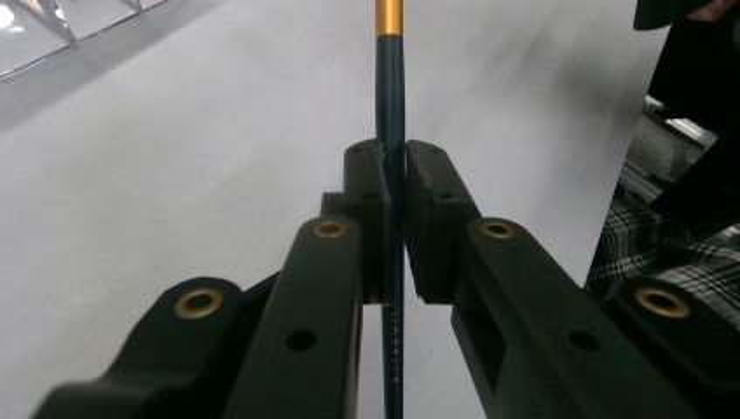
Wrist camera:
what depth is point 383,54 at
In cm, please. I'd estimate 10 cm.
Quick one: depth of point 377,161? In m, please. Depth: 0.09 m.
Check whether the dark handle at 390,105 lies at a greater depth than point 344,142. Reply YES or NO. NO
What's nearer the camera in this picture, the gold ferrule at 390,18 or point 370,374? The gold ferrule at 390,18 is nearer.
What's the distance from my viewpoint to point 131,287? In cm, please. I'd estimate 16 cm.
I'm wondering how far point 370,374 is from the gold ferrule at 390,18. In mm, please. Just about 141 mm.
